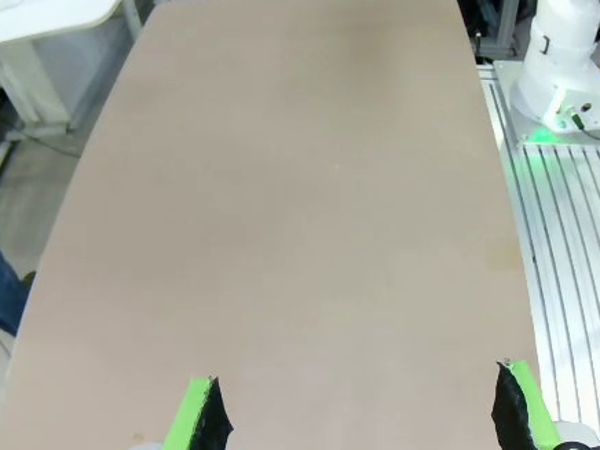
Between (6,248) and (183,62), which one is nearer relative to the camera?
(183,62)

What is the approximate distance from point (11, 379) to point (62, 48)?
1872 mm

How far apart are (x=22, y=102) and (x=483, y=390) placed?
225.5cm

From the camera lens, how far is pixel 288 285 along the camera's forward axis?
0.553 meters

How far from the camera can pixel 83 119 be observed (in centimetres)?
216.8

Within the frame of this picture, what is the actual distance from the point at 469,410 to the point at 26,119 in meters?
2.329

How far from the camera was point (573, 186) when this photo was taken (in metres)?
0.768

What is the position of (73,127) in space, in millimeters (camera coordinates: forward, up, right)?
(2118, 452, -1043)

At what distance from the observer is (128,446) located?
45.9cm

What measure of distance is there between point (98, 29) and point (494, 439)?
96.59 inches

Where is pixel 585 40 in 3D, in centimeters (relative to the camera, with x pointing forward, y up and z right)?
(70.7, 31.2, 47.8)

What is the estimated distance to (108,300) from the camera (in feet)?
1.843

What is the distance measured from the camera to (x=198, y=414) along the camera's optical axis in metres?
0.112

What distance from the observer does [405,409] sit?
46.0 cm

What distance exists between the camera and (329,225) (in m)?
0.594

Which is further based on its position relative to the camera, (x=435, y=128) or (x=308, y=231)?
(x=435, y=128)

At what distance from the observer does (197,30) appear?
0.876 m

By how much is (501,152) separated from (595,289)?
294mm

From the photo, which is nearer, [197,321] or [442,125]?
[197,321]

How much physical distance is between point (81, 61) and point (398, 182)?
201.8 cm

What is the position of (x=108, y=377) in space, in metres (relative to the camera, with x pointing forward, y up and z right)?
(0.505, -0.167, -0.212)

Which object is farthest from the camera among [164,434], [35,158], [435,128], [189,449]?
[35,158]

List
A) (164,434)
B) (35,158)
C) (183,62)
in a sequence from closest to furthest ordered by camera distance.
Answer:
1. (164,434)
2. (183,62)
3. (35,158)
